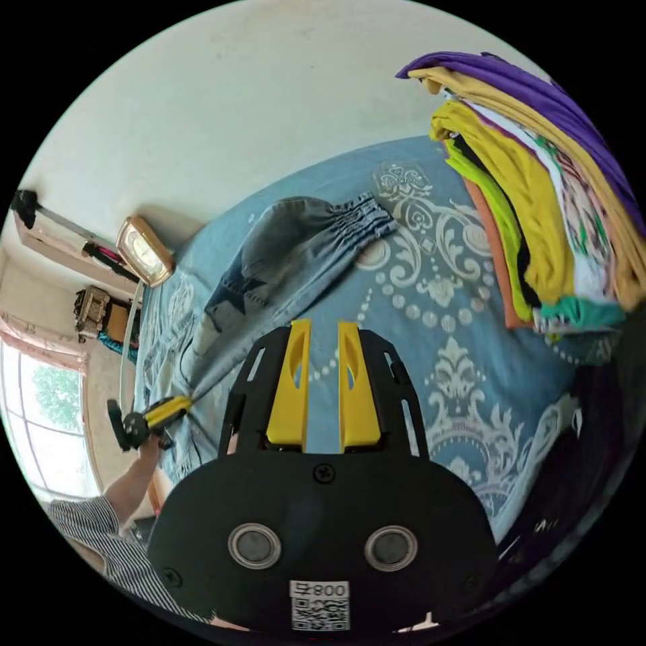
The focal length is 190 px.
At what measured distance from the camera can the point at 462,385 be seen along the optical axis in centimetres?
15.2

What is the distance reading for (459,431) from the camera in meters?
0.14

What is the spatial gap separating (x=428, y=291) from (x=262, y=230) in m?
0.22

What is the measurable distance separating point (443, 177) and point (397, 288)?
0.699ft

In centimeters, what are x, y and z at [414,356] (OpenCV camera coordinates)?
(9.1, 2.8, 18.1)

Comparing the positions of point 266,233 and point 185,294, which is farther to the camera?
point 185,294

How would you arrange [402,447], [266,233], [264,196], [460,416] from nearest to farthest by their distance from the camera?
[402,447] → [460,416] → [266,233] → [264,196]

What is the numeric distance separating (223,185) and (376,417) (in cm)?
60.5

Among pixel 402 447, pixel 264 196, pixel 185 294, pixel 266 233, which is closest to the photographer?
pixel 402 447

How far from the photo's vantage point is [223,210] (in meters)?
0.46

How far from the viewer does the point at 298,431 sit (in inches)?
2.40

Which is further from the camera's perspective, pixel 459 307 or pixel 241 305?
pixel 241 305

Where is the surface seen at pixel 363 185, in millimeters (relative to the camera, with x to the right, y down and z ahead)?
(63, -238, 258)

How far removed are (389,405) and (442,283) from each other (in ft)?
0.56

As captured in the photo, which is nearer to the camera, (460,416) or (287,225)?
(460,416)

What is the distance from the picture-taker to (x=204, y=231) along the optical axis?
0.50 m

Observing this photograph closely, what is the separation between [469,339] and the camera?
15.9cm

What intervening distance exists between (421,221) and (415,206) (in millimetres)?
31

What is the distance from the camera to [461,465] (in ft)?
0.43

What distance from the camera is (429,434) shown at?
0.506 ft

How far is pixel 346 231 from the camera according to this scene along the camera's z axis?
0.24 m

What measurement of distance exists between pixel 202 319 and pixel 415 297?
291mm

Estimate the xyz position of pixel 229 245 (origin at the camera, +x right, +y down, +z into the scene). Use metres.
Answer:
(-0.225, -0.197, 0.387)
